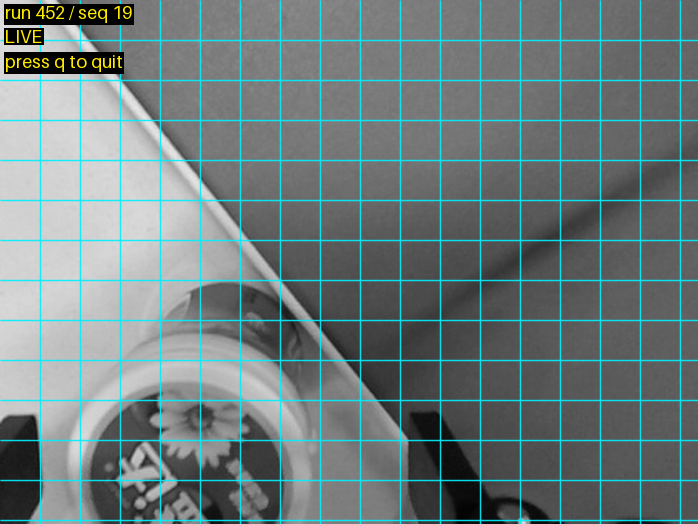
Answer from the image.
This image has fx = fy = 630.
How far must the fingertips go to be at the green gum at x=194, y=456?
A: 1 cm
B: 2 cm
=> B
